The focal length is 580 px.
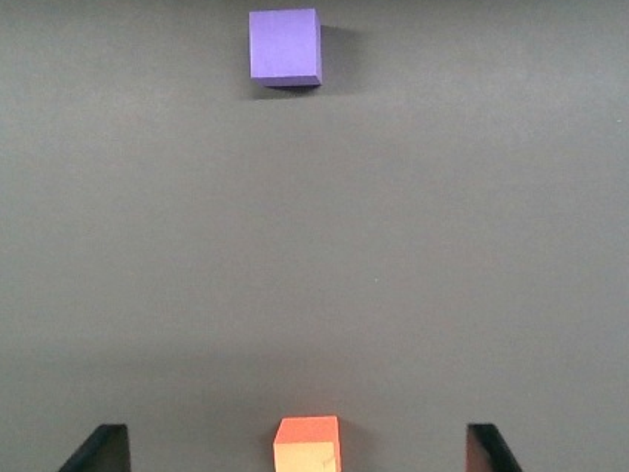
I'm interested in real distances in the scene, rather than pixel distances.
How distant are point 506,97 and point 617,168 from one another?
0.435 ft

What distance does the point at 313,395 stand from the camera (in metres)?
0.625

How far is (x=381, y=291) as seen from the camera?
60.4 cm

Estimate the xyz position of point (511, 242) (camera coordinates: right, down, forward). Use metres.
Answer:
(0.202, 0.007, 0.586)

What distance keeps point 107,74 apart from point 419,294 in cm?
40.0

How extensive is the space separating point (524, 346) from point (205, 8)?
0.481 meters

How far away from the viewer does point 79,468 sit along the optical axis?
0.129 m

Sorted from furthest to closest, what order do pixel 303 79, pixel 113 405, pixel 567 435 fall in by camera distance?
pixel 113 405 > pixel 567 435 > pixel 303 79

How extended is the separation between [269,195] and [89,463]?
48.2cm

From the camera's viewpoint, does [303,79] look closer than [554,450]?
Yes

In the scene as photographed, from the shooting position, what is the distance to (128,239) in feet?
2.047

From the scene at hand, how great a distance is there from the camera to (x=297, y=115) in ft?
1.940

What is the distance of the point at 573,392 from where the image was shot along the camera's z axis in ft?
1.960

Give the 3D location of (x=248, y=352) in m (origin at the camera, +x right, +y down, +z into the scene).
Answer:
(-0.072, 0.127, 0.626)

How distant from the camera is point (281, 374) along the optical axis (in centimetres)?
62.5

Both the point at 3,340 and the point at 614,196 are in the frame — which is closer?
the point at 614,196

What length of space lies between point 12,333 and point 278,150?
36.6 centimetres

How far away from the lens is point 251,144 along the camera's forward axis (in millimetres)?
600

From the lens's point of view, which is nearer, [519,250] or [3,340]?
[519,250]

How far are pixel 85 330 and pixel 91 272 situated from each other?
0.218ft

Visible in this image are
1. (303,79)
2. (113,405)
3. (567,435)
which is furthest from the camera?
(113,405)

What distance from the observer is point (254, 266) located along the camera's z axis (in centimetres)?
61.4

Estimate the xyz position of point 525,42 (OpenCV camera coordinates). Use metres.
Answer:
(0.209, -0.191, 0.562)
